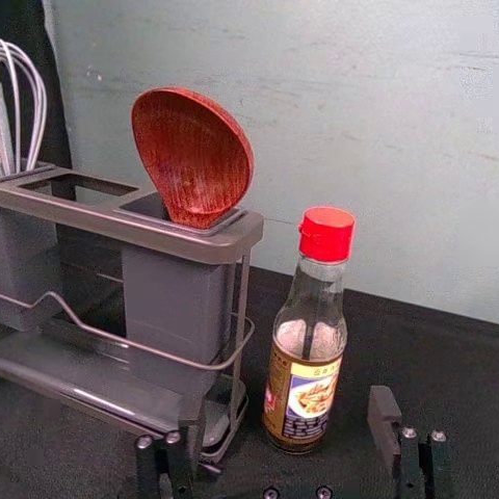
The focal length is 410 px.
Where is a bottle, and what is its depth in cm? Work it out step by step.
Pixel: (309, 344)
Edges: (273, 324), (346, 334)
Apparent span = √((346 − 273)² + (334 − 324)²) = 74 px
Actual span ≈ 4.5 cm
Depth = focal length × actual span / apparent span = 410 × 4.5 / 74 = 24.9 cm
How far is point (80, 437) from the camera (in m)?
0.275
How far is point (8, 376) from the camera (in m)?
0.307
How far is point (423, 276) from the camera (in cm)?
77.9
